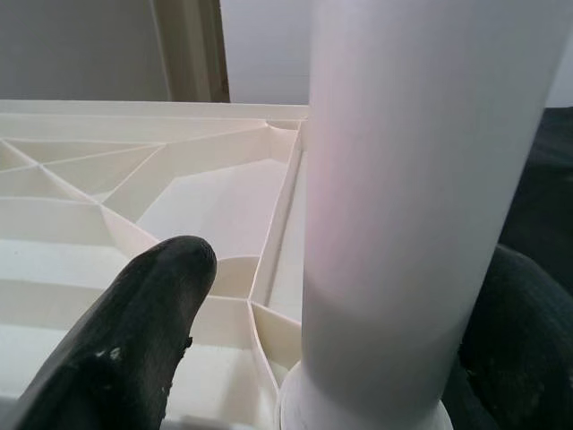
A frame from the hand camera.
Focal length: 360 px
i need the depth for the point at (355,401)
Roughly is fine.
7 centimetres.
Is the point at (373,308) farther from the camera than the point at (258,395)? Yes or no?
No.
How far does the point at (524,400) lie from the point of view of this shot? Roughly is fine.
6 centimetres.
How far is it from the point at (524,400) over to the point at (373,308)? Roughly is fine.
3 centimetres.
